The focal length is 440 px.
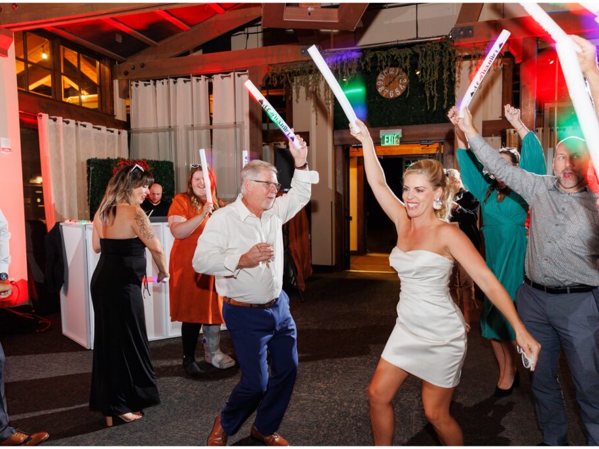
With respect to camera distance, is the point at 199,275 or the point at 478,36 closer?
the point at 199,275

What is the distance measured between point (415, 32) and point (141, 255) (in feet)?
21.1

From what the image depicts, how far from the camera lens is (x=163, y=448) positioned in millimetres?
1947

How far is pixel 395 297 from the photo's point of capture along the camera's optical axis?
591 cm

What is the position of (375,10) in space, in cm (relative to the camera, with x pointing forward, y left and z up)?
(754, -130, 367)

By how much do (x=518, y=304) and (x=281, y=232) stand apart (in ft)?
4.20

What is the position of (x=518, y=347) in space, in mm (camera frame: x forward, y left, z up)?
(1642, -818, -461)

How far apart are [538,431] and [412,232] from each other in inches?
60.9

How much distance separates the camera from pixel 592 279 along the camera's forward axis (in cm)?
201

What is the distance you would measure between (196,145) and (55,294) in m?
3.54

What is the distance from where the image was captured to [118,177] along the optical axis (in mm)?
2622

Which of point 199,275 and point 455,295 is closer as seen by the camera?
point 199,275

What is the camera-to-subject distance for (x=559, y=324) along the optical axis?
6.70ft

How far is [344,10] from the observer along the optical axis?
4723 mm

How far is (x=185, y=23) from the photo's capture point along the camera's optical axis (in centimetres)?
777

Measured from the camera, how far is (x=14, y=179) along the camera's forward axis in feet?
17.7

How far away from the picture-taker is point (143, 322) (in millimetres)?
2682

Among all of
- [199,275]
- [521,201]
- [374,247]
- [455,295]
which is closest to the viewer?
[521,201]

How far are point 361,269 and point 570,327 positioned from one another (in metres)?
6.13

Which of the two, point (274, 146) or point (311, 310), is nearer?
point (311, 310)

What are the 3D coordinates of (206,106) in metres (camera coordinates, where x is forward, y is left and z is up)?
(7.87, 1.67, 2.13)

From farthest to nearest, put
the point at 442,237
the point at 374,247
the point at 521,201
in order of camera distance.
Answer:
the point at 374,247, the point at 521,201, the point at 442,237

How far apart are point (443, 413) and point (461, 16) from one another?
6110mm
